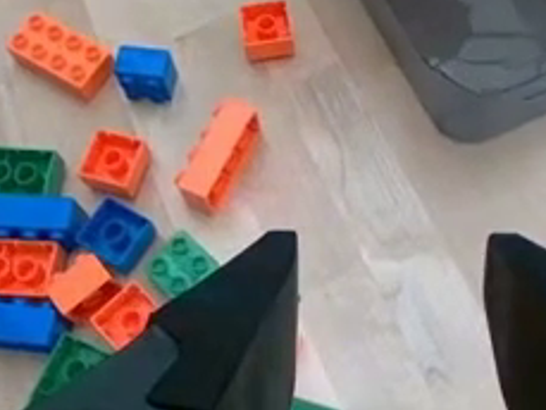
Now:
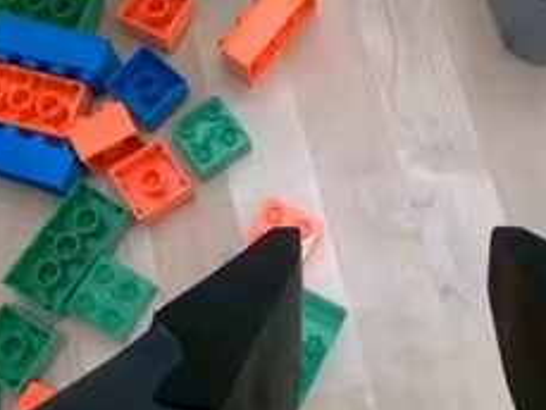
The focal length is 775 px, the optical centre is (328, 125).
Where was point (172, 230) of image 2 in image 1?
hidden
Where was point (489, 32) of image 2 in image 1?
[423, 121]
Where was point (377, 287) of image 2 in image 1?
[364, 383]
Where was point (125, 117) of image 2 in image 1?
[98, 267]
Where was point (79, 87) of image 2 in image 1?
[52, 246]
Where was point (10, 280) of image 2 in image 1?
out of view
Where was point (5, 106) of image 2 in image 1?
out of view
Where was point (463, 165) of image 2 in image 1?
[423, 249]
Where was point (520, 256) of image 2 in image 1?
on the gripper
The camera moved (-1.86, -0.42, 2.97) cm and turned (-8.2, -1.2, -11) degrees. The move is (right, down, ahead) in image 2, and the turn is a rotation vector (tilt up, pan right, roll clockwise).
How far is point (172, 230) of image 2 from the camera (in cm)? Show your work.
In image 1: hidden, so can't triangulate
Depth by eye ≈ 41.3 cm
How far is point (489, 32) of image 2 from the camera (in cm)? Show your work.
In image 1: (423, 121)
Lens distortion: small
With the camera's turn undone = (423, 121) rotated by (8.2, 1.2, 11) degrees = (450, 30)
Disparity in x = 450 − 489 = -39 px
Pixels from centre = 450 − 328 = 122 px
Depth = (focal length × move right − pixels from centre × move ahead) ÷ disparity = (775 × (-1.86) − 122 × 2.97) ÷ (-39) = (-1441.5 − 362.34) ÷ (-39) = -1803.84 ÷ (-39) = 46.3 cm
